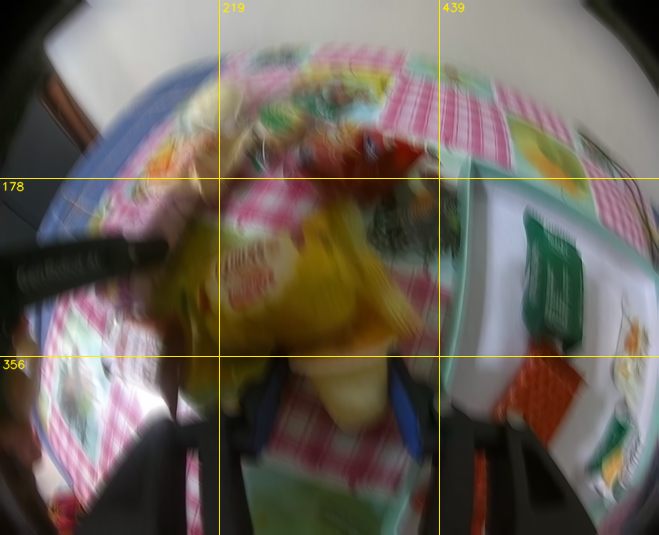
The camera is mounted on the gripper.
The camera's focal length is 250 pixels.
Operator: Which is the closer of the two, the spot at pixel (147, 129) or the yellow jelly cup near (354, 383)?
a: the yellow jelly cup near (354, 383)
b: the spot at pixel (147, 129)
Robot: a: the yellow jelly cup near (354, 383)
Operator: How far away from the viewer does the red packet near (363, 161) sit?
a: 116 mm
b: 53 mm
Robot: a: 116 mm
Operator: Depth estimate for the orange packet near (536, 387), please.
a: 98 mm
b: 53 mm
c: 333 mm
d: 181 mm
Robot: a: 98 mm
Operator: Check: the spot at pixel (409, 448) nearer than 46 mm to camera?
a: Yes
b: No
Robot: b: No
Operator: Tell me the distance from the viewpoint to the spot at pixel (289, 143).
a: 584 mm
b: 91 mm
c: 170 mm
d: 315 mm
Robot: c: 170 mm
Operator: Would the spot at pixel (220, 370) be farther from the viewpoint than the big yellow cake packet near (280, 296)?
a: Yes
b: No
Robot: a: Yes
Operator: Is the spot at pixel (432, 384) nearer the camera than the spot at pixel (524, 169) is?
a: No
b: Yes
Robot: b: Yes
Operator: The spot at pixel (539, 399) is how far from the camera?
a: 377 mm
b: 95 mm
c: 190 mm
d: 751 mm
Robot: b: 95 mm
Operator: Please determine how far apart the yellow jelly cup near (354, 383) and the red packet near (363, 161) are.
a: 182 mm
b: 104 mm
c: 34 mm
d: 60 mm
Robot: b: 104 mm
